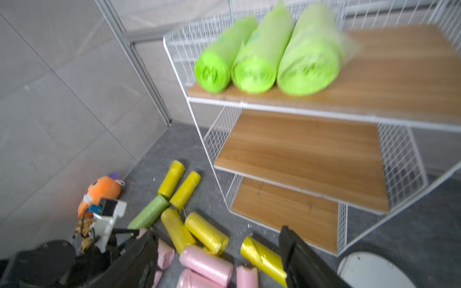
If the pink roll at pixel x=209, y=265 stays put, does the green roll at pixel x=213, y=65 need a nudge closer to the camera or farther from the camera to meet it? farther
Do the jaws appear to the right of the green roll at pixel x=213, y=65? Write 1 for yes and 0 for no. 1
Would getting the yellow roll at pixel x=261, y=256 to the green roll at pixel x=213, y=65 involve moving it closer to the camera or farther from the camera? closer
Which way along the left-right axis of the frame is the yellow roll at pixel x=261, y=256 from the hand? right
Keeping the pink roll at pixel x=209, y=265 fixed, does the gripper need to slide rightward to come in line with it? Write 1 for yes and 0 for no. 0
